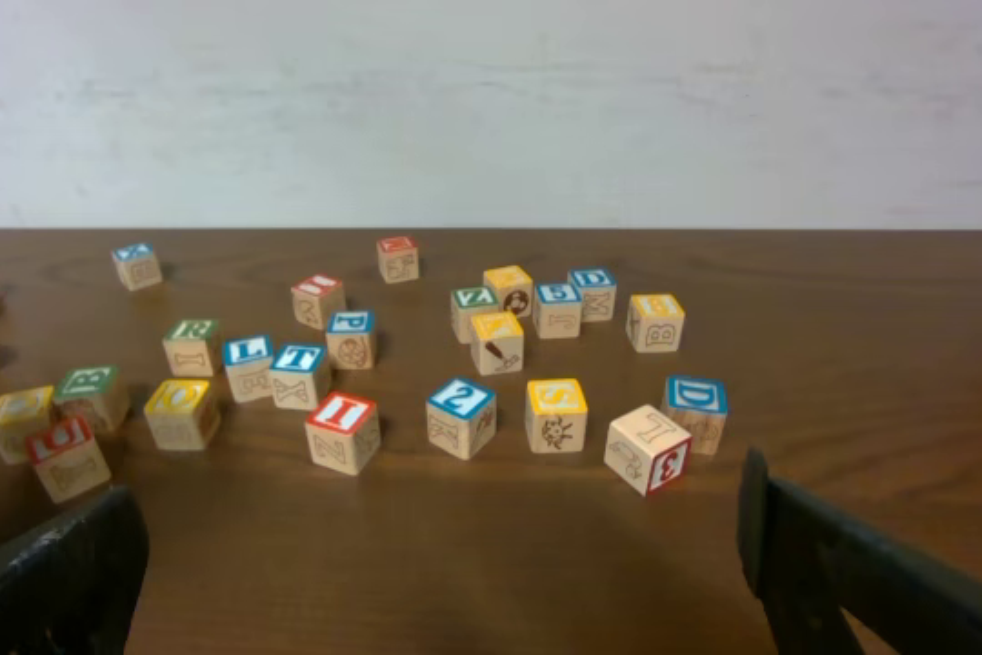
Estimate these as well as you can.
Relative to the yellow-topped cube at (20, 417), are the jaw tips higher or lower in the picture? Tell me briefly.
In the picture, the jaw tips appear lower than the yellow-topped cube at (20, 417).
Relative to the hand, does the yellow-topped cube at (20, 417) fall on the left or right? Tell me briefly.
The answer is left.
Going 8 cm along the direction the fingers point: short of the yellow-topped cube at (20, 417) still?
yes
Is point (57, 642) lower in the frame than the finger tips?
Yes.
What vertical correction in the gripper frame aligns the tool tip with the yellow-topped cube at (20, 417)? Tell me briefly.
It's 11.3 cm down in the gripper's frame.
